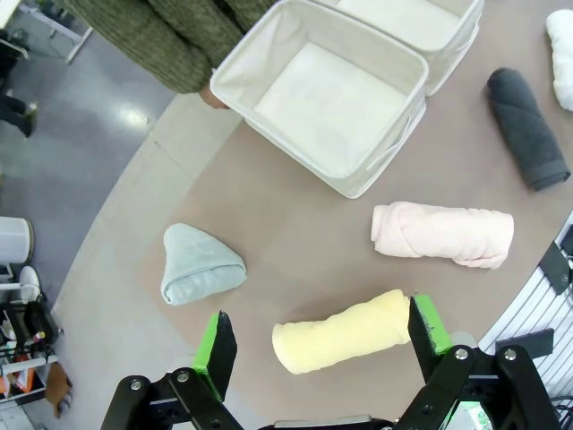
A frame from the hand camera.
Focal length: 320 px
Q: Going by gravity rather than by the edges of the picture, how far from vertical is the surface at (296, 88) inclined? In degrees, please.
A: 88
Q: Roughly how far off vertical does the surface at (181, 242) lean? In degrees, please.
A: 26
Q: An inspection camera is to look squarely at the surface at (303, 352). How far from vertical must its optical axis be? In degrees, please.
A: 3
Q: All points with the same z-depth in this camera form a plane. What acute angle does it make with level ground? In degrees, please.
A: 18
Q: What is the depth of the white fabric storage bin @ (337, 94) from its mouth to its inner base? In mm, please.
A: 135
